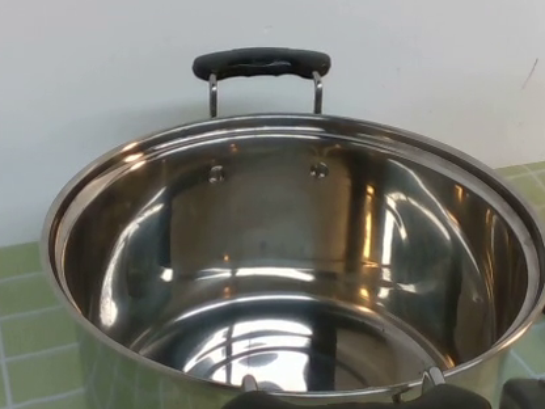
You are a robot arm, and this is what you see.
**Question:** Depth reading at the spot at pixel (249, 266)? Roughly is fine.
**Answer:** ~53 cm

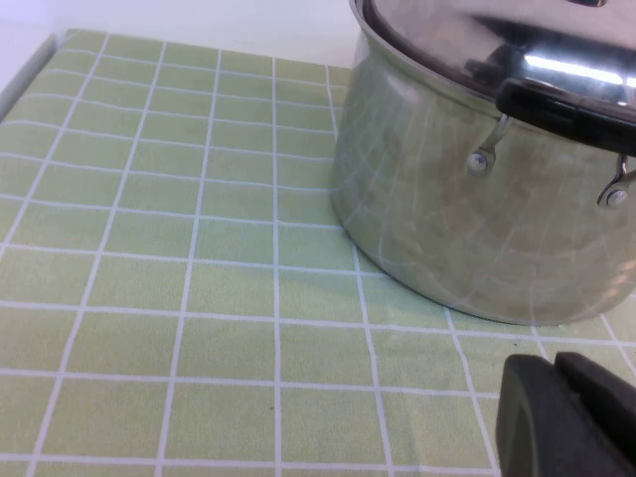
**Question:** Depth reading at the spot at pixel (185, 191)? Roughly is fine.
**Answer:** ~41 cm

